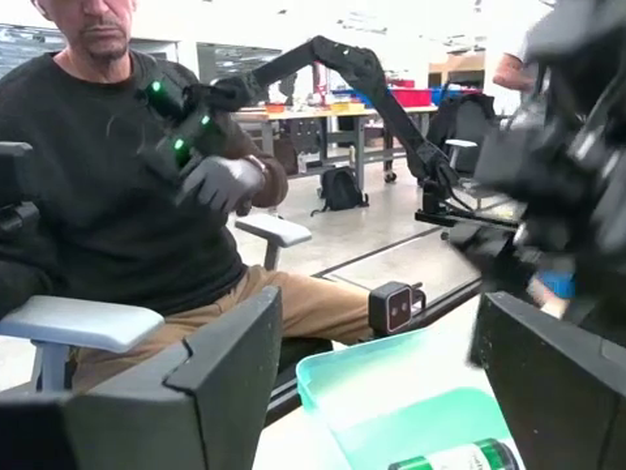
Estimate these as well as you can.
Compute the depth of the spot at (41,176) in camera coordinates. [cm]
About 62.0 cm.
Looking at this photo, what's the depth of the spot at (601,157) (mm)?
About 201 mm.
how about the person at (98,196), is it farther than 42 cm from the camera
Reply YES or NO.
YES.
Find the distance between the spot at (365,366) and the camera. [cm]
About 33.7 cm.
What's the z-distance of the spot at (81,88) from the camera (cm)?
About 63.9 cm.
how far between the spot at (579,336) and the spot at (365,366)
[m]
About 0.280 m.
